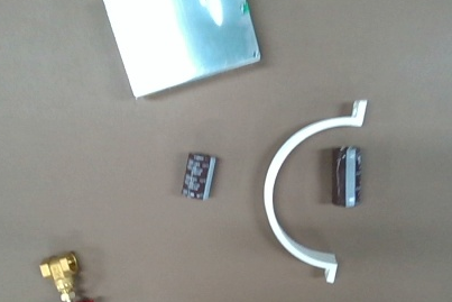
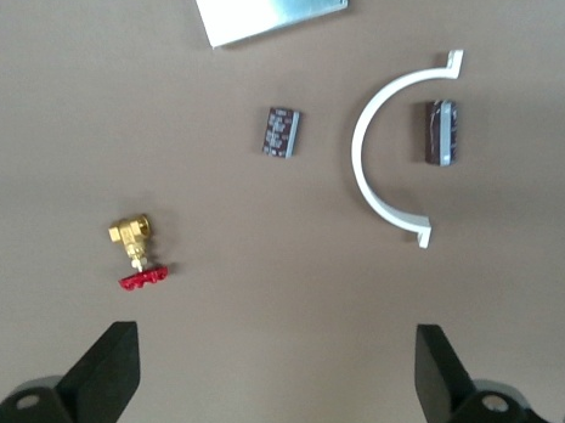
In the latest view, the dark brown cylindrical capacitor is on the right.
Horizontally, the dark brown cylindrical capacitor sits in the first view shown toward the right.
